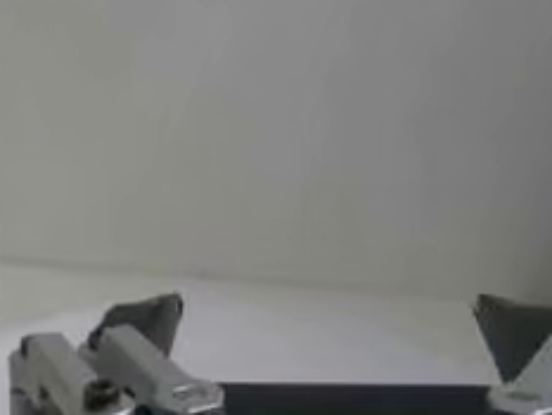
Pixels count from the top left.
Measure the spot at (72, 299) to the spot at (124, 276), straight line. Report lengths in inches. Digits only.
2.5
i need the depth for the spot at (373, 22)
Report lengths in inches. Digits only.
24.3
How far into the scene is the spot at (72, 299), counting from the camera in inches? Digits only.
23.0
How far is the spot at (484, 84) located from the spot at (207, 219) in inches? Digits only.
10.1
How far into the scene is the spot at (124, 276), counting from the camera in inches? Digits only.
25.3
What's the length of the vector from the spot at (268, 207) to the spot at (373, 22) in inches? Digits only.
6.9
